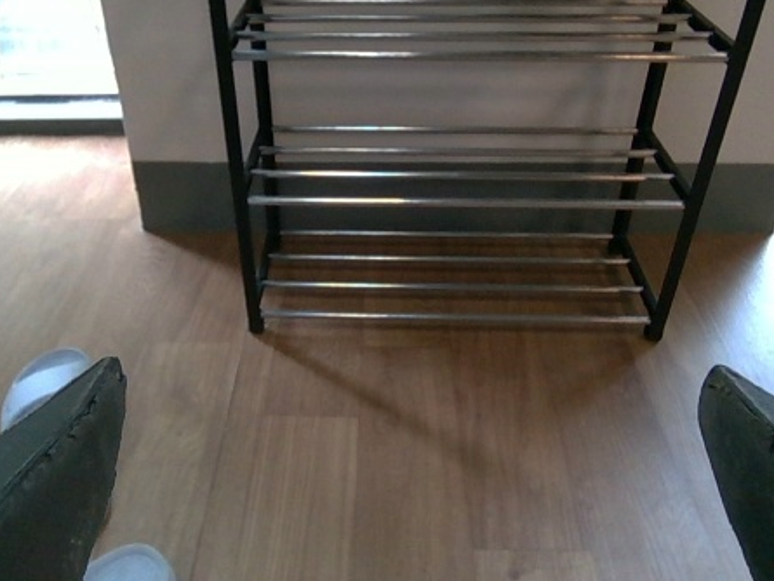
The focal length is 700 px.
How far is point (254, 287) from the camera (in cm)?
83.9
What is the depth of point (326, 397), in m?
0.754
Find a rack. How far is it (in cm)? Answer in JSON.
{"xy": [300, 263], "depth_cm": 95.8}
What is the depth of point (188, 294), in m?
0.897
